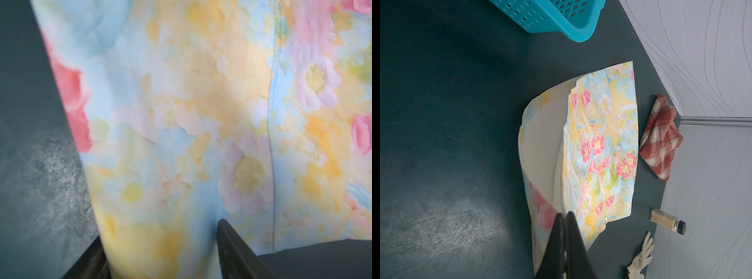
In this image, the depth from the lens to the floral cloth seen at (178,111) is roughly 9.5 centimetres.
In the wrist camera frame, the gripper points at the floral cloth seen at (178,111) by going up.
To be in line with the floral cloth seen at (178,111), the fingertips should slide 0.9 centimetres right.
